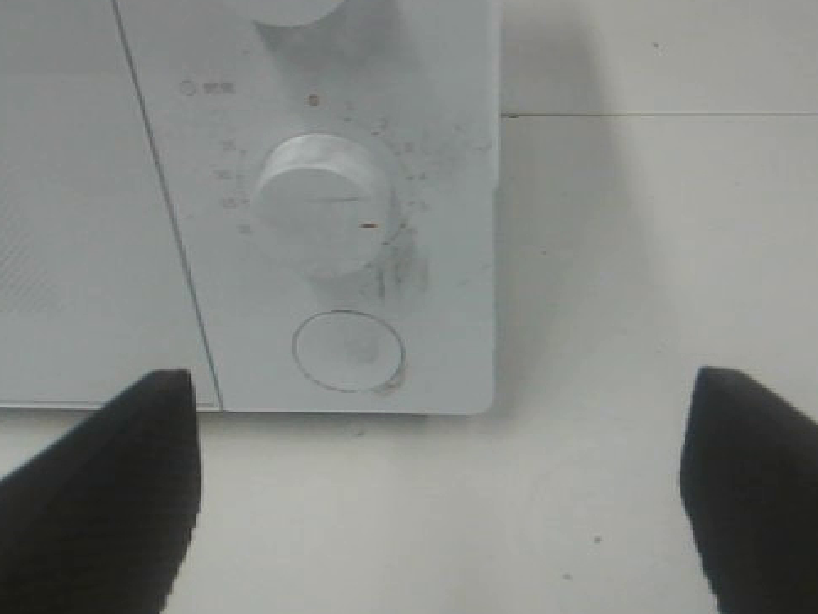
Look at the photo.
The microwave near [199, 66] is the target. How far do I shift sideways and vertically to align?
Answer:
left by 2in, up by 1in
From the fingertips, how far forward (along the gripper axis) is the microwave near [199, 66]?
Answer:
about 5in
